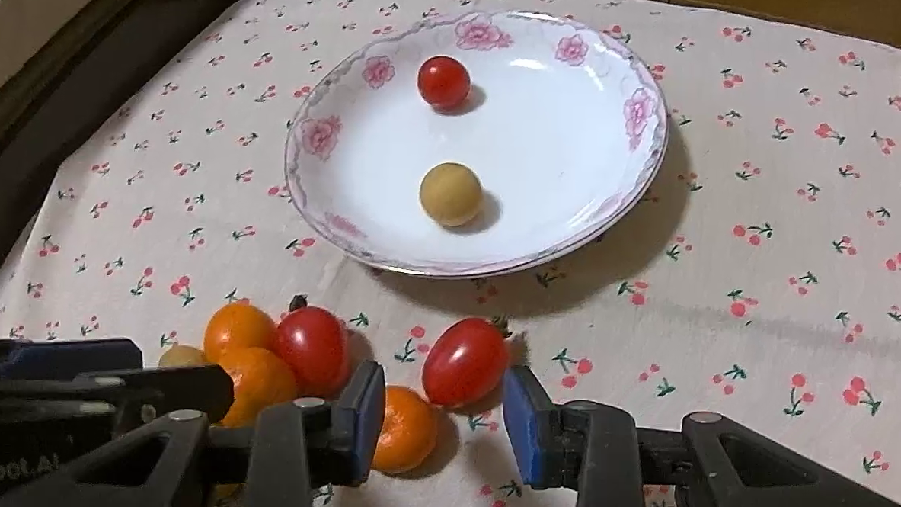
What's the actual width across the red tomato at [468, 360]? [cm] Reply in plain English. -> From the image, the width of the red tomato at [468, 360] is estimated at 3.7 centimetres.
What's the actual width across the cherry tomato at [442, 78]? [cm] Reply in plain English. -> From the image, the width of the cherry tomato at [442, 78] is estimated at 2.9 centimetres.
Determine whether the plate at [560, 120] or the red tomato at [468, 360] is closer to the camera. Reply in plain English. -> Of the plate at [560, 120] and the red tomato at [468, 360], the shallower in depth is the red tomato.
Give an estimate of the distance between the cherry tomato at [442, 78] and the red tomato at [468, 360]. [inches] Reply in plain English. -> The straight-line distance between the cherry tomato at [442, 78] and the red tomato at [468, 360] is 6.4 inches.
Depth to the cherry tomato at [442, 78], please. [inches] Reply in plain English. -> Along the camera's viewing axis, the cherry tomato at [442, 78] is 11.7 inches out.
